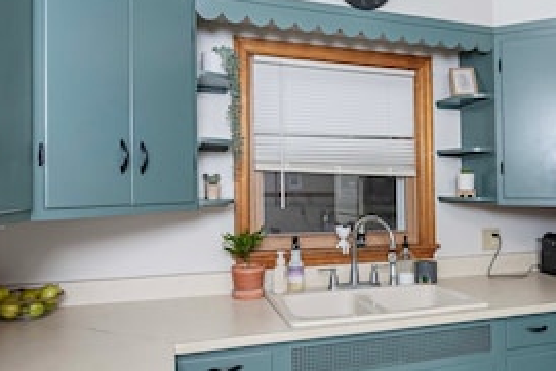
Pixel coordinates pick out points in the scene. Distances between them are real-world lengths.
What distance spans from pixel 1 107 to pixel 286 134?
51.8 inches

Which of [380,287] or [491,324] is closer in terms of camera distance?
[491,324]

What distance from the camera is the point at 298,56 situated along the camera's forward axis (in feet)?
7.65

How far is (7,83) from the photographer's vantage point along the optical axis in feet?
4.18

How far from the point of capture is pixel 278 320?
1.81m

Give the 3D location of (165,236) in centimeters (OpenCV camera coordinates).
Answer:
(-47, 23, 224)

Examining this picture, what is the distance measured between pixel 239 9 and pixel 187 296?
1.25 meters

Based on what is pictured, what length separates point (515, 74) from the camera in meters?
2.23

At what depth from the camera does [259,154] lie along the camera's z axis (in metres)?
2.31

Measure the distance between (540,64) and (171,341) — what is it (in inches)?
78.7

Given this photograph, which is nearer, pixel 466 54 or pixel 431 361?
pixel 431 361

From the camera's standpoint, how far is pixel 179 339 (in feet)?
5.42

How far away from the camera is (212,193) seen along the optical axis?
221 cm

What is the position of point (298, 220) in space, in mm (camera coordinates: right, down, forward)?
(124, 173, 2375)

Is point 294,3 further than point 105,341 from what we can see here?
Yes

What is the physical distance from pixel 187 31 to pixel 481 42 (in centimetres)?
138

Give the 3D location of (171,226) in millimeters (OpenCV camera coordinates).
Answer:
(-446, 186, 2243)

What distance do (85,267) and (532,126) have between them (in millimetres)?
2110

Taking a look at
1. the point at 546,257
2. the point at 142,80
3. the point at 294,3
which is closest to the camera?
the point at 142,80

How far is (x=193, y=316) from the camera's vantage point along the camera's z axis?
1916mm

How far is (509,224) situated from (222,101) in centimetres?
168

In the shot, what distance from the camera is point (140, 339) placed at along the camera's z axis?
1.67 metres

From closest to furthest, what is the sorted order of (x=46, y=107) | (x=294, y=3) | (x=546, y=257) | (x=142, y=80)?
(x=46, y=107), (x=142, y=80), (x=294, y=3), (x=546, y=257)
